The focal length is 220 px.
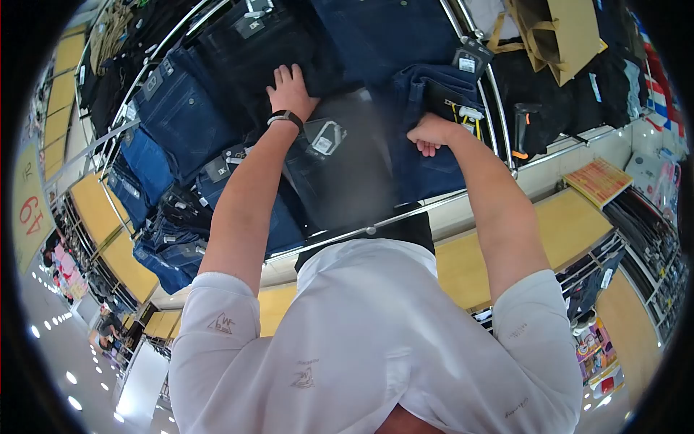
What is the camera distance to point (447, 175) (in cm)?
48.9

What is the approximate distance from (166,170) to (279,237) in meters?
0.519

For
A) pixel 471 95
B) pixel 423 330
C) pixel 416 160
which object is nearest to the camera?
pixel 423 330

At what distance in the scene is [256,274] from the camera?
25.0 centimetres

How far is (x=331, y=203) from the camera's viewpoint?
0.632 metres

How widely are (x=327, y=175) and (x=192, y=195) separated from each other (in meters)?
0.475

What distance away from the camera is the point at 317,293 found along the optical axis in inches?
11.65

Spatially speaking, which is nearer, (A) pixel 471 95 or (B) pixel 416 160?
(A) pixel 471 95

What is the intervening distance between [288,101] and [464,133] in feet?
1.166

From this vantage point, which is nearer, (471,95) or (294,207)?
(471,95)

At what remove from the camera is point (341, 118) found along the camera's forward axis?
1.653 ft

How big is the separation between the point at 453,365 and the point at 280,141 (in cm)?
40.4

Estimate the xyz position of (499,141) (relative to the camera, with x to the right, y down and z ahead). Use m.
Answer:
(0.372, -0.179, 0.465)

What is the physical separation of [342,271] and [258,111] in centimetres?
41.7

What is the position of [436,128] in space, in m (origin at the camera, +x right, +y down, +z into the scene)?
(0.167, -0.169, 0.415)

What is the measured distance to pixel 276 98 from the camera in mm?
420

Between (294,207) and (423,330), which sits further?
(294,207)

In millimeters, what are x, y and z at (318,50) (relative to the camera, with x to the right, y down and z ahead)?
(-81, -351, 389)

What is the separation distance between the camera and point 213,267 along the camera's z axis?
21.2 cm

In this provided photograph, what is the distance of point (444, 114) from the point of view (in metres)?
0.421

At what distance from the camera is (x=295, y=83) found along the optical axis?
0.407 meters

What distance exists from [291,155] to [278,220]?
0.655ft

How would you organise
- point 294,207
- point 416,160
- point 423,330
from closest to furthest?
point 423,330 < point 416,160 < point 294,207
